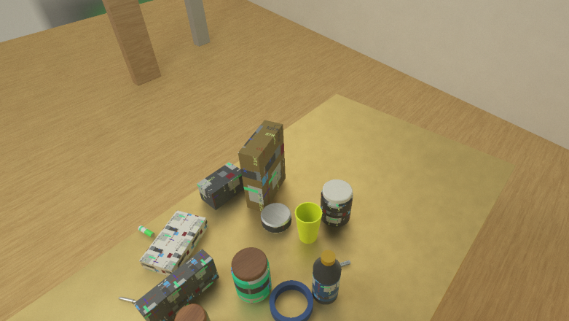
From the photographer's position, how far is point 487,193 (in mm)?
988

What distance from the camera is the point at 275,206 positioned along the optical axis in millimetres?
939

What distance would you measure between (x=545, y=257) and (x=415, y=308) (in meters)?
1.342

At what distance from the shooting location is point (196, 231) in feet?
2.891

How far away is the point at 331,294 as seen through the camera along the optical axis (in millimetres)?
727

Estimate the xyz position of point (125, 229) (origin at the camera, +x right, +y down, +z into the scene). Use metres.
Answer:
(-0.868, 0.377, 1.855)

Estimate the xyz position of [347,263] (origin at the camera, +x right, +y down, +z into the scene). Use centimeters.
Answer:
(15.9, 25.6, 82.3)

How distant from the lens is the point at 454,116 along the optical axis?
100.42 inches

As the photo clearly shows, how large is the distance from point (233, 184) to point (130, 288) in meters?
0.370

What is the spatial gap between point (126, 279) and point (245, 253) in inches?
12.82

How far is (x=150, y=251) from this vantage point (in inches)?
33.13

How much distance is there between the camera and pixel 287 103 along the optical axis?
2.770m

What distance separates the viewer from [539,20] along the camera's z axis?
207.0cm

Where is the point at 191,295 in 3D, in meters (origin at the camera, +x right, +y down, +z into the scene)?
(-0.212, 0.306, 0.763)

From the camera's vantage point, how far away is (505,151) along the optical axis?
2222 millimetres

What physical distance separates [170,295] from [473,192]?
2.905ft

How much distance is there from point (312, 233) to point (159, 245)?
1.276 ft

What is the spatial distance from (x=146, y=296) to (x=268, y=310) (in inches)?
10.31
